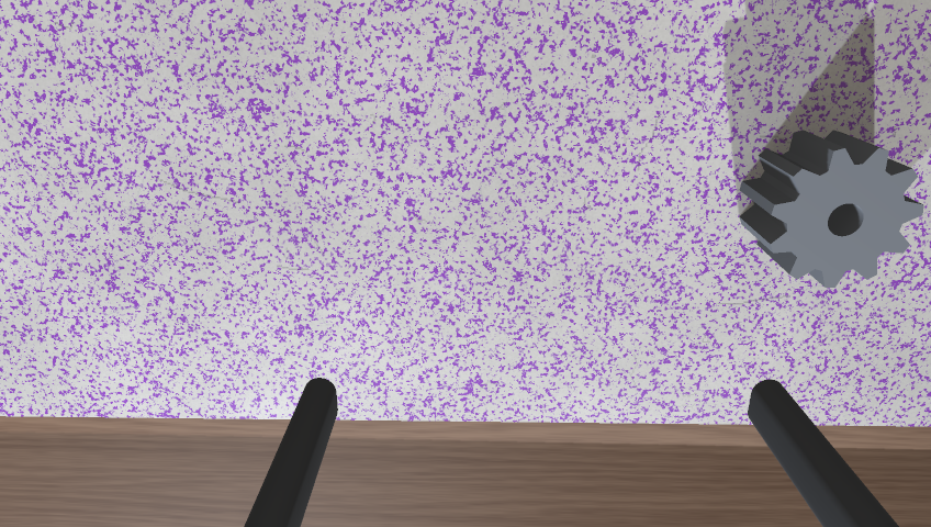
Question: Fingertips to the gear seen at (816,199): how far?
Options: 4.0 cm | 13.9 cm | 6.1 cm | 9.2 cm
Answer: 9.2 cm

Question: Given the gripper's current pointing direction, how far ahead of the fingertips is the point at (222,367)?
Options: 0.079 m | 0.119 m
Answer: 0.079 m

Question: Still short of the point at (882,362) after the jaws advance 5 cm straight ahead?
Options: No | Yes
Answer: Yes

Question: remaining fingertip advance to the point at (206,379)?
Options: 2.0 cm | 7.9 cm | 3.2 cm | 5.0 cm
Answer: 7.9 cm

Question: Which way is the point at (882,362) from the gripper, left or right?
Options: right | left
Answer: right

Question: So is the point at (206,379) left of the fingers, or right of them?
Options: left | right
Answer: left

